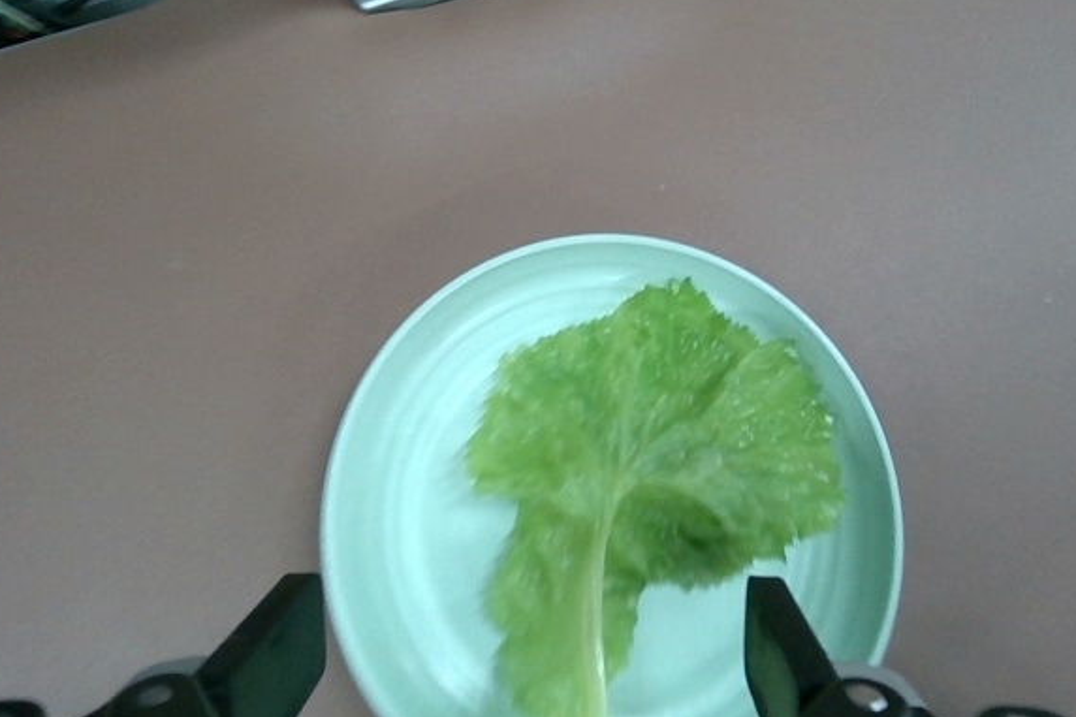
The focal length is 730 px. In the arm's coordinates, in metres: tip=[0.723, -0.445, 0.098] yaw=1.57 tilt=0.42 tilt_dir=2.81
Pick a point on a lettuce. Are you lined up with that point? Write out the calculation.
Lettuce: pixel (655, 439)
Going straight down, the gripper lands at: (514, 603)
Offset right in the picture ≈ 0.048 m
Offset up in the picture ≈ 0.054 m
Picture right, in the arm's axes = (cos(yaw), sin(yaw)) = (cos(1.57), sin(1.57)) = (0.001, 1.000)
Picture up, in the arm's axes = (-sin(yaw), cos(yaw)) = (-1.000, 0.001)
Move = offset right * picture right + offset up * picture up = 0.048 * (0.001, 1.000) + 0.054 * (-1.000, 0.001) = (-0.054, 0.048) m
Goal = tip + move = (0.723, -0.445) + (-0.054, 0.048) = (0.669, -0.397) m
Length of the move = sqrt((-0.054)^2 + 0.048^2) = 0.072 m
Lined up (within 0.02 m)? 0.072 >= 0.02, so no
